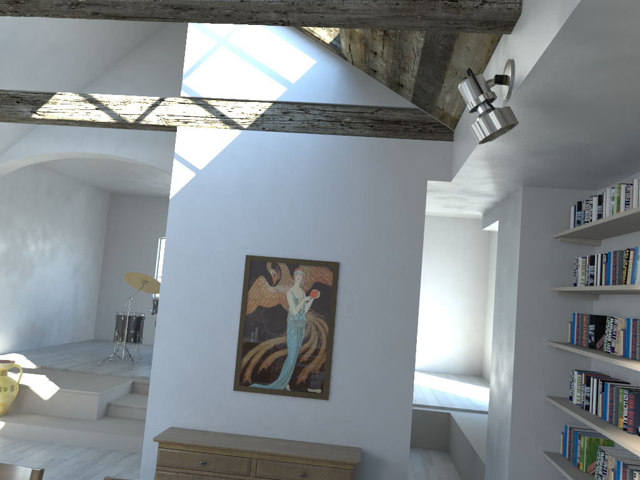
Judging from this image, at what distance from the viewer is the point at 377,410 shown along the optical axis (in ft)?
13.6

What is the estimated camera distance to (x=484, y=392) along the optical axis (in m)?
8.49

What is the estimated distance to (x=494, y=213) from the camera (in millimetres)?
5147

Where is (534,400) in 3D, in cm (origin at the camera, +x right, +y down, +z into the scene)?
(157, 118, 406)

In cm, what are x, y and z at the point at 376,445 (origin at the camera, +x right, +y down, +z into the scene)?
(42, 154, 413)

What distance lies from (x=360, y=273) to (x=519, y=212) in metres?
1.31

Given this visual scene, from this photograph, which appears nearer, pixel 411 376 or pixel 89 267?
pixel 411 376

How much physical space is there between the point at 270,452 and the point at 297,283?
1233 millimetres

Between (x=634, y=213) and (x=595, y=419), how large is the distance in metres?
1.28

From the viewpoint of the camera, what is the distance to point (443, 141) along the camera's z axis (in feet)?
14.1

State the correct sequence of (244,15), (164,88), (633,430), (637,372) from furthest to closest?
1. (164,88)
2. (637,372)
3. (633,430)
4. (244,15)

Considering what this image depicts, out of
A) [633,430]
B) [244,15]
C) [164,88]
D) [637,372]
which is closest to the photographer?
[244,15]

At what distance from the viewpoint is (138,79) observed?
595cm

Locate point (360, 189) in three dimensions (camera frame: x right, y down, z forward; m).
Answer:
(0.31, -0.39, 4.33)

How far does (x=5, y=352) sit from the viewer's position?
330 inches

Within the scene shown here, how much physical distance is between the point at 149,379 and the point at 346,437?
4142 millimetres

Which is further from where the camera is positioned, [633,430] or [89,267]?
[89,267]

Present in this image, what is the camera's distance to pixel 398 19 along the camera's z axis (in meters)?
2.49

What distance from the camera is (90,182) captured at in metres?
10.1

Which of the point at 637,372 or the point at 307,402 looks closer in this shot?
the point at 637,372

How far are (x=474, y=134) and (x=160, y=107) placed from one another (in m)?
2.95

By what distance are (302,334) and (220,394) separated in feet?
2.60

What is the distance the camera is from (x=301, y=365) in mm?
4239
